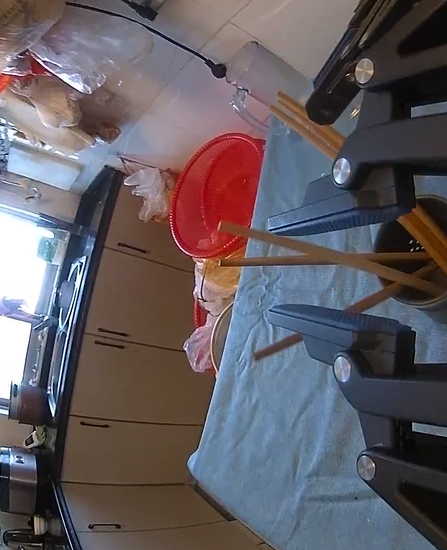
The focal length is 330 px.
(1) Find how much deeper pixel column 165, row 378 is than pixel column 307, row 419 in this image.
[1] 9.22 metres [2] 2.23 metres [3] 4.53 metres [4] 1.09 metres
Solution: 4
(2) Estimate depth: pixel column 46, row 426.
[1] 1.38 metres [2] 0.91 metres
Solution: 1
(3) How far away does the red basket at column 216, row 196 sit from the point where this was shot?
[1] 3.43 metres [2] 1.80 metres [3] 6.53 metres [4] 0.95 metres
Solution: 4
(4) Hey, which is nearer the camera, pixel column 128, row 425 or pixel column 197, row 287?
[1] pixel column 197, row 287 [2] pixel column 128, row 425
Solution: 1
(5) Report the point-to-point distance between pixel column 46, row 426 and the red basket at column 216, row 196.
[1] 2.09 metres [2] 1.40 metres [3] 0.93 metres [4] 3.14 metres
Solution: 2
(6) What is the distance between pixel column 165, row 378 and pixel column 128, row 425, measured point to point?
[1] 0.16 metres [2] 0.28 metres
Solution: 2
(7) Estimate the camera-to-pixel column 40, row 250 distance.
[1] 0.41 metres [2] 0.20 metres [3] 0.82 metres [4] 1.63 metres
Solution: 4
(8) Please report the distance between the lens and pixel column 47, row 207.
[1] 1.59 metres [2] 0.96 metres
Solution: 1
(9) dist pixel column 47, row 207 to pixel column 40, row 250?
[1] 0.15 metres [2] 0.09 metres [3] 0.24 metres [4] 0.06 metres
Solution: 3
